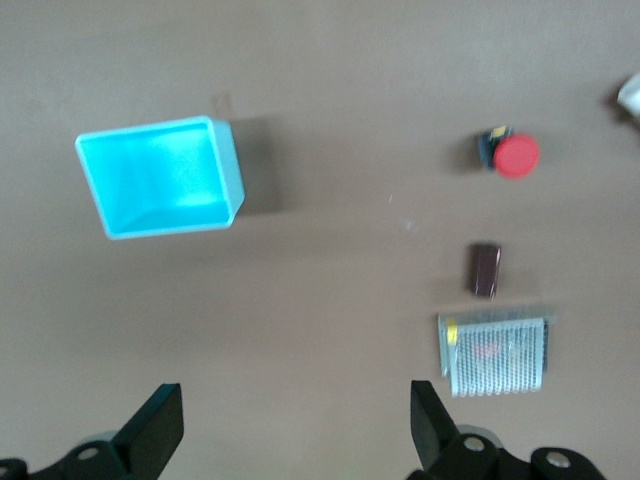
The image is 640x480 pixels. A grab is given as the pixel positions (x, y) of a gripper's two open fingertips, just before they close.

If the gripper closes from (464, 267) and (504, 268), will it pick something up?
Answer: Yes

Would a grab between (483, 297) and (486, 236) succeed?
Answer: Yes

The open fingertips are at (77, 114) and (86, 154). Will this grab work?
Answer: No

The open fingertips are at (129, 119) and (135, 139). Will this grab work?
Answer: Yes

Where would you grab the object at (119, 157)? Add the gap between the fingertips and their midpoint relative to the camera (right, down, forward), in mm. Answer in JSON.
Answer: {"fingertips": [[184, 202], [208, 235]], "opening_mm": 44, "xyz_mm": [-141, -28, 432]}

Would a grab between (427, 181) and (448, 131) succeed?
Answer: No

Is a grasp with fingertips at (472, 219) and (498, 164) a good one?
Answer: No

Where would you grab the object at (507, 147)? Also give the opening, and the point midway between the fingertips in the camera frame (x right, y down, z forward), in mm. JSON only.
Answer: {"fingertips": [[490, 180], [521, 122]], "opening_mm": 60, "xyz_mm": [177, -90, 375]}

